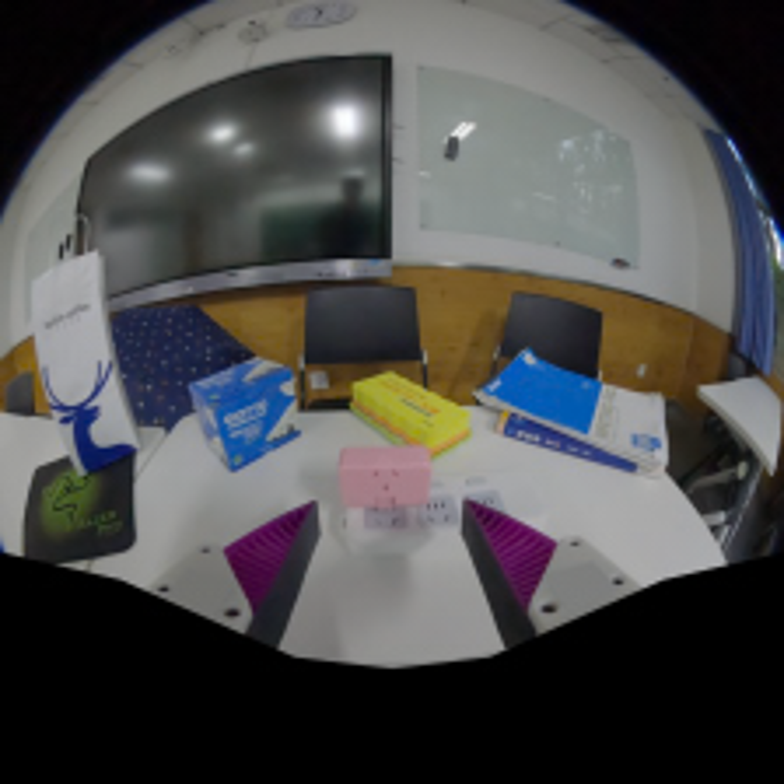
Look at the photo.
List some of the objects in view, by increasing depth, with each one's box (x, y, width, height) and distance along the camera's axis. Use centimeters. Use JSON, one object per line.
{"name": "pink box", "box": [340, 444, 90, 64], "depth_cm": 21.1}
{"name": "blue box", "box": [189, 357, 109, 115], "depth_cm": 30.6}
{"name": "yellow box", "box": [354, 371, 115, 84], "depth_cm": 36.2}
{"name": "blue and white book", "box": [497, 413, 147, 59], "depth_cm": 38.6}
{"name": "blue and white book", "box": [476, 350, 192, 126], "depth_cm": 40.5}
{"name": "black chair", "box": [494, 294, 108, 84], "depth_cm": 110.0}
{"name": "black chair", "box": [301, 287, 126, 123], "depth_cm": 111.2}

